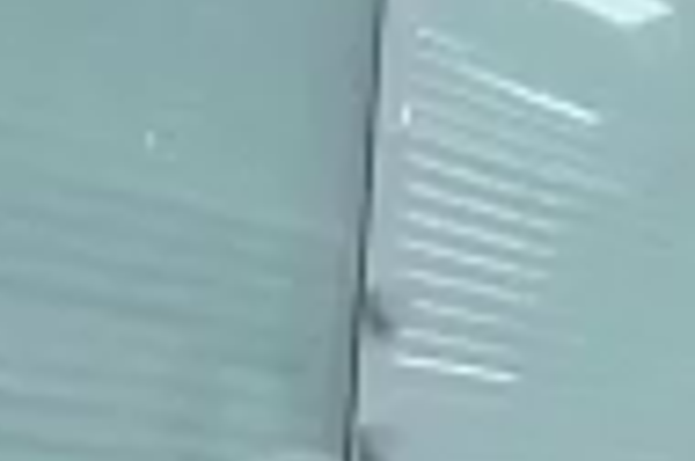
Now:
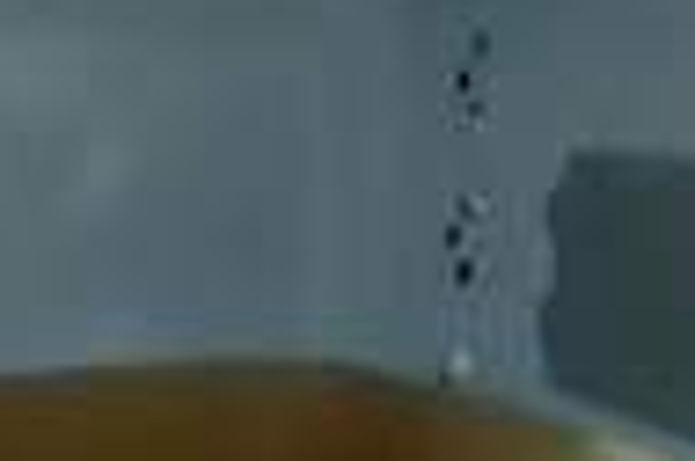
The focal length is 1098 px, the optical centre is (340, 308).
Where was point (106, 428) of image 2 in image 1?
out of view
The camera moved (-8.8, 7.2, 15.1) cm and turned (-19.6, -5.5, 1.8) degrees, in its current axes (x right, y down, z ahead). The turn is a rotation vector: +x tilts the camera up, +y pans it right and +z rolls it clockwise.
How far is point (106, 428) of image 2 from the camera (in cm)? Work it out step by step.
Match in image 1: out of view, so can't triangulate
Depth by eye ≈ 19.1 cm
